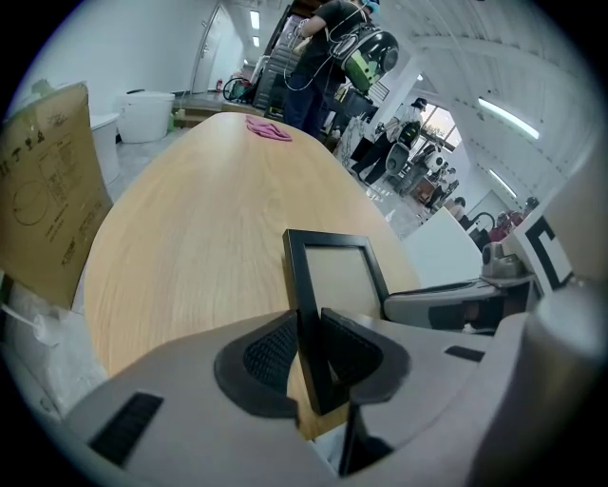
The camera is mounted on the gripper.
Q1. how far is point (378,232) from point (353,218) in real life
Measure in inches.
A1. roughly 2.4 inches

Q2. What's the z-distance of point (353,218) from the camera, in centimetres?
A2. roughly 26.4 centimetres

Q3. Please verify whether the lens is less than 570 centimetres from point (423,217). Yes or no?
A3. yes

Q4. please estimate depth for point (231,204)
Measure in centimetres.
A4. roughly 16.4 centimetres

